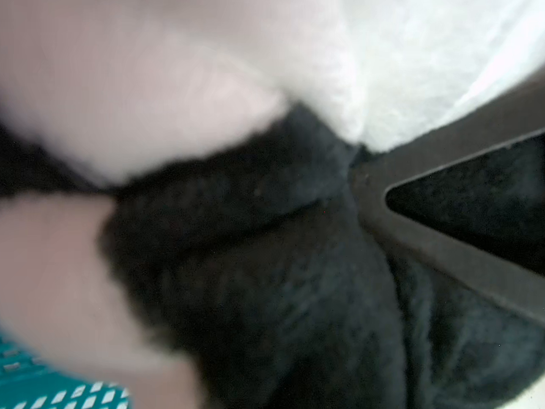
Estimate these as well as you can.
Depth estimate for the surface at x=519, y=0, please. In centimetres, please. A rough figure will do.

5 cm from the camera.

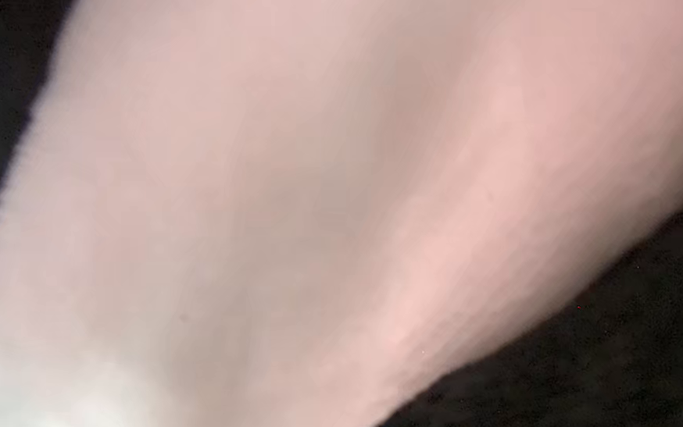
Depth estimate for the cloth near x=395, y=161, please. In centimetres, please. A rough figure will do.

8 cm from the camera.

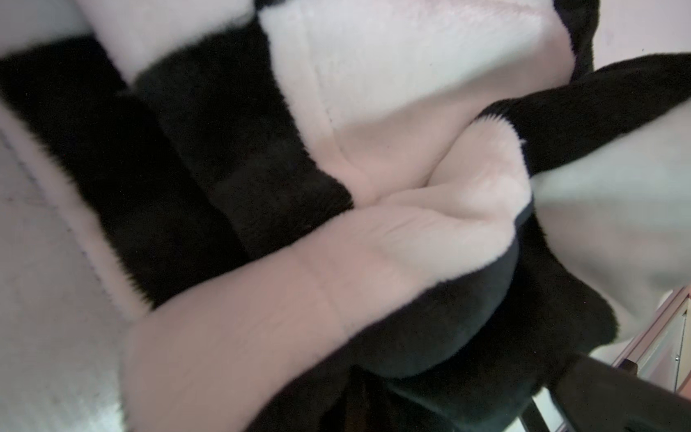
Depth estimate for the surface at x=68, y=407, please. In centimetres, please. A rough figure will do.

9 cm from the camera.

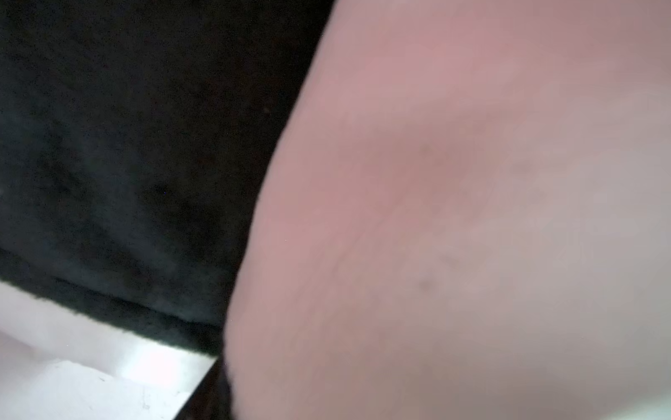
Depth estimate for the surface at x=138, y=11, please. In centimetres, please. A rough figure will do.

7 cm from the camera.

